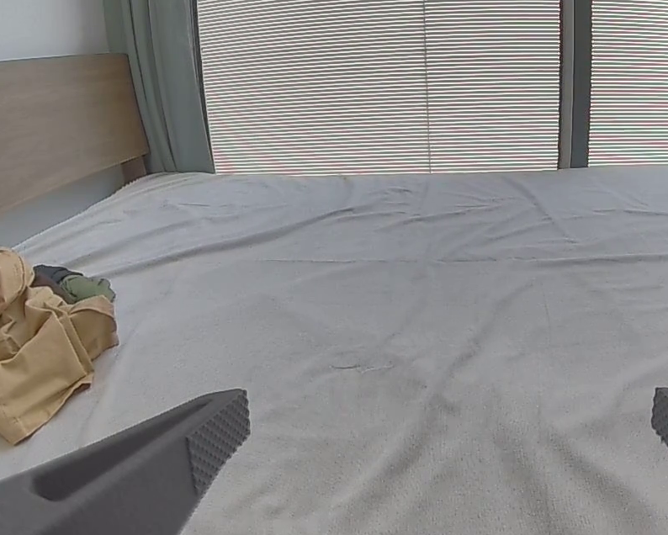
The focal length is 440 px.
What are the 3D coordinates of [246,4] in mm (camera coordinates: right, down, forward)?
(-374, -952, 1469)

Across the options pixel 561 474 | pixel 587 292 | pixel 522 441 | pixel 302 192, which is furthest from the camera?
pixel 302 192

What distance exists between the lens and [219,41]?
1.552 metres

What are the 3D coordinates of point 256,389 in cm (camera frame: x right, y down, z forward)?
(-10.2, 15.7, 57.8)

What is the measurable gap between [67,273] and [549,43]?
154.6 cm

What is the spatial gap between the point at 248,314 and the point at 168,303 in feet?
0.554

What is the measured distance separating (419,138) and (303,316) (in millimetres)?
1030

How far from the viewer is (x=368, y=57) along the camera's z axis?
4.714ft

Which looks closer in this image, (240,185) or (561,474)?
(561,474)

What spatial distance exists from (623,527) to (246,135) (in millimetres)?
1663

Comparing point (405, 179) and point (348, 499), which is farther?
point (405, 179)

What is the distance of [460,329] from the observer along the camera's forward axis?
618 millimetres

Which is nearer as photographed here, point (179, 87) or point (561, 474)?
point (561, 474)

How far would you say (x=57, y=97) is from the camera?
1.259 metres

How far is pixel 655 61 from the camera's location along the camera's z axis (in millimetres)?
1081

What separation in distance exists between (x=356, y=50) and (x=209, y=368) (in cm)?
123.8

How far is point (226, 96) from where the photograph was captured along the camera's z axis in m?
1.631

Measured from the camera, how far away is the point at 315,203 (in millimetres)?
1217

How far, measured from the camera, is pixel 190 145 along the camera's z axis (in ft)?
5.327

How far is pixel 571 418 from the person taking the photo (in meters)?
0.423

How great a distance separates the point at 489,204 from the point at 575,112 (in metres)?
0.546

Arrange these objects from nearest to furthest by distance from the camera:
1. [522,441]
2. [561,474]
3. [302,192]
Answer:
1. [561,474]
2. [522,441]
3. [302,192]

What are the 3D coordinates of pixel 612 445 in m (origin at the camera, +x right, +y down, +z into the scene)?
(0.266, 0.194, 0.376)
